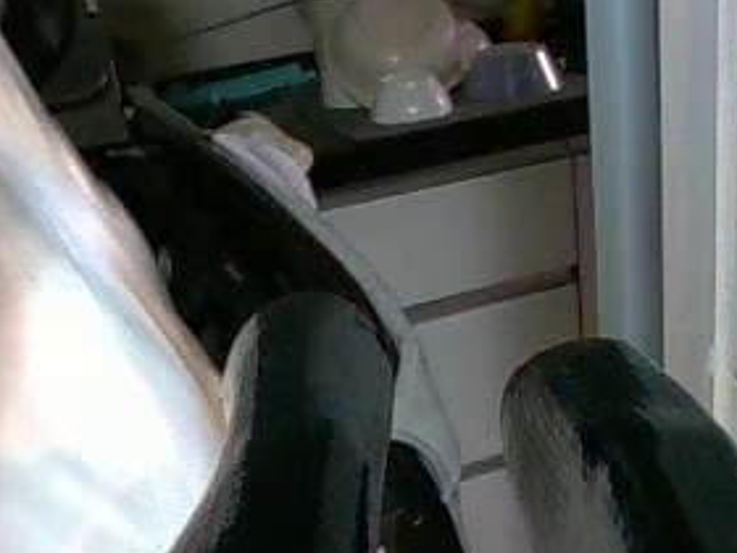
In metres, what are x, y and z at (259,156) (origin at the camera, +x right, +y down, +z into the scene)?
(-0.059, -0.065, 0.584)

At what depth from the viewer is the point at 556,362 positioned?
97 millimetres

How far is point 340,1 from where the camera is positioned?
1054mm

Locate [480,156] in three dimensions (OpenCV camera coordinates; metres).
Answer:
(0.094, -0.100, 0.900)

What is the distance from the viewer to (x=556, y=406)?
3.47 inches

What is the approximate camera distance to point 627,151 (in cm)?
32.8

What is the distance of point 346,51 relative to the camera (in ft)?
3.377

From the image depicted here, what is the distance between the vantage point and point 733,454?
76 mm

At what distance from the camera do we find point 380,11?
1.021 meters

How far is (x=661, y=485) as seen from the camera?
0.071 metres

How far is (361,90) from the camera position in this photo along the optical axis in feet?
3.342

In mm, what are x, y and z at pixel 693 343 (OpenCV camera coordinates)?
(98, 20, 320)
